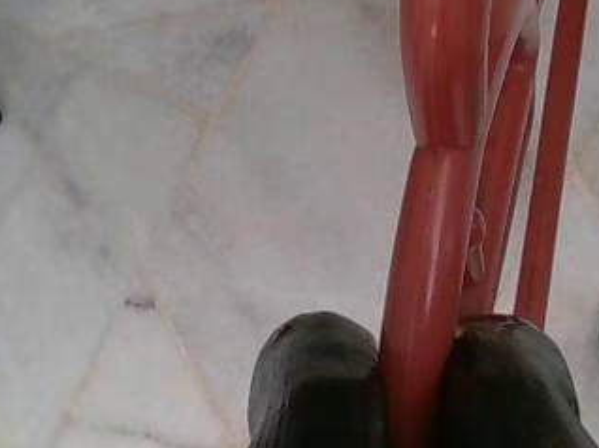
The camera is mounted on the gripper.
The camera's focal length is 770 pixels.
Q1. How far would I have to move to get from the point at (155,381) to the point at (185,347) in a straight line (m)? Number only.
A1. 0.046

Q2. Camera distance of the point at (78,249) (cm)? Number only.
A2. 76.1

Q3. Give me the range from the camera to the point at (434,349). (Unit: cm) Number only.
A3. 7.8

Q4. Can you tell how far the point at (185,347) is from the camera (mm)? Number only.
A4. 716

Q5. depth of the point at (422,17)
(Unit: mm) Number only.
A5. 70

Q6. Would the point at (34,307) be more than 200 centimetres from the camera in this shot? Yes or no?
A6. no

